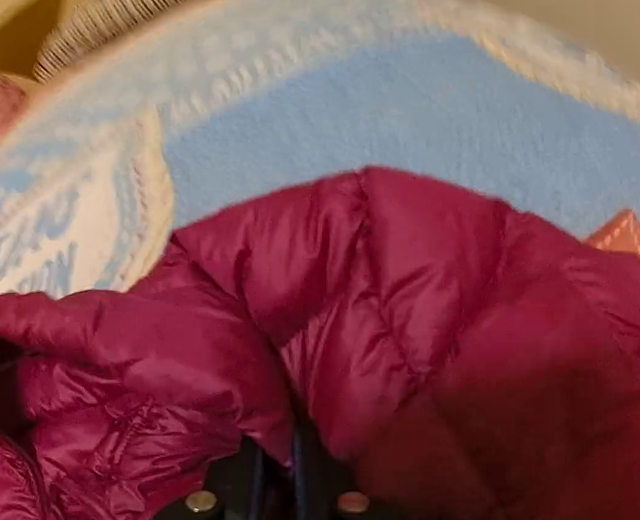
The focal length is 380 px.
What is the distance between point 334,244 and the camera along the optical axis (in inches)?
5.05

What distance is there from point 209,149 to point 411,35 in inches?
8.39

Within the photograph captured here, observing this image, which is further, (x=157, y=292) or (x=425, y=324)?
(x=157, y=292)

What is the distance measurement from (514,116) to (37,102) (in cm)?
113.7

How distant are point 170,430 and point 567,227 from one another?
17.5cm

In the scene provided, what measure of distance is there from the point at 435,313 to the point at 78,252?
0.22m

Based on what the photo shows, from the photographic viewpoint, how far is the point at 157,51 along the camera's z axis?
0.51m

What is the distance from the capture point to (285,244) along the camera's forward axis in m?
0.13

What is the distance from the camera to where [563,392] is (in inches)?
3.01

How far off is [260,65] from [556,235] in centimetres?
29.6

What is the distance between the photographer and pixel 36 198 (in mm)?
303

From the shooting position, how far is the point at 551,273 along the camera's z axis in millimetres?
99

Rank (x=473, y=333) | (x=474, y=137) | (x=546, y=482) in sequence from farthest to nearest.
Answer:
(x=474, y=137)
(x=473, y=333)
(x=546, y=482)

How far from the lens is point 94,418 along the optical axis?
118 millimetres

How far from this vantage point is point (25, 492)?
0.10 m

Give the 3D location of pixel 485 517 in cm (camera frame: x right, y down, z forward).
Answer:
(4.4, 6.1, 7.1)

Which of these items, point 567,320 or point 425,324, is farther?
point 425,324

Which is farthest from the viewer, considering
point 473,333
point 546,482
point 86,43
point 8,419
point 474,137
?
point 86,43

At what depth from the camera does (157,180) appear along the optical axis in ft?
0.76

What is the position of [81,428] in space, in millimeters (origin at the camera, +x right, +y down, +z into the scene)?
(-94, 64, 116)

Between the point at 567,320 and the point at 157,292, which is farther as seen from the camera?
the point at 157,292

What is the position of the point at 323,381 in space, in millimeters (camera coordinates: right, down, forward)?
(1, 37, 111)
